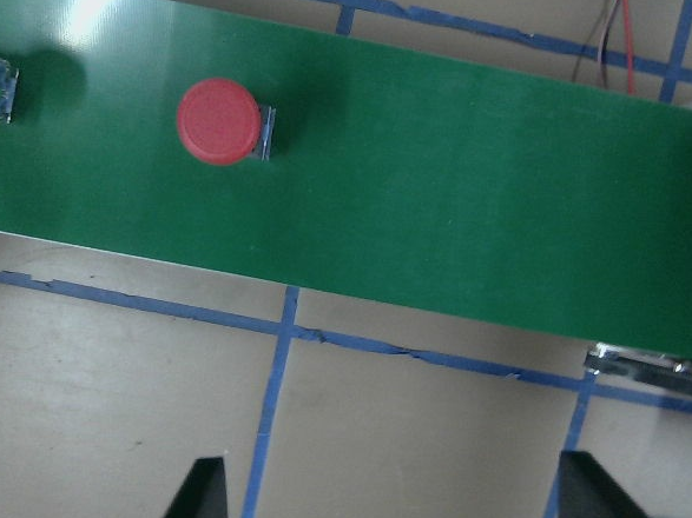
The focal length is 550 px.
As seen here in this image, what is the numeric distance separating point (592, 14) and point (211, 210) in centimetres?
29.3

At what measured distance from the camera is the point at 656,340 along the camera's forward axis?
0.34 meters

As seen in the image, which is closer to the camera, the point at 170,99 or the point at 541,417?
the point at 170,99

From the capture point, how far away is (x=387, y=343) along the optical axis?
0.41m

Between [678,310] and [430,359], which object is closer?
[678,310]

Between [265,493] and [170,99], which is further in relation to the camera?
[265,493]

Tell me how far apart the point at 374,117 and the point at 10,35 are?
0.697 feet

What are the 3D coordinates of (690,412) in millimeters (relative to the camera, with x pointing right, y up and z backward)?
(271, -121, -426)

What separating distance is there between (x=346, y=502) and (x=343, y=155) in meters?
0.28

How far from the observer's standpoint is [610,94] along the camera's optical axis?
1.042 feet

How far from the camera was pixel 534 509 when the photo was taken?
43.6 centimetres

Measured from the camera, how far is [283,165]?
32.5 centimetres

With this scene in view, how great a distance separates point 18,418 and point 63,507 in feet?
0.26

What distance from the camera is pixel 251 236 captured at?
329 millimetres

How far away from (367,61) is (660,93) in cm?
22.5

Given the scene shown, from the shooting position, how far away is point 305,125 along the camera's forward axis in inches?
12.67

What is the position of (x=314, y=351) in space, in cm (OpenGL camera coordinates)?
(-2.4, -7.0, -41.3)

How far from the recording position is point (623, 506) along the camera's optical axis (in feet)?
0.37

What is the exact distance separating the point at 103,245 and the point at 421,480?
29.4 cm

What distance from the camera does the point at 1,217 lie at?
0.33 m

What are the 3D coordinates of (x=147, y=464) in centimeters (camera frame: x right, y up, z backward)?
(-15.4, -16.1, -42.3)
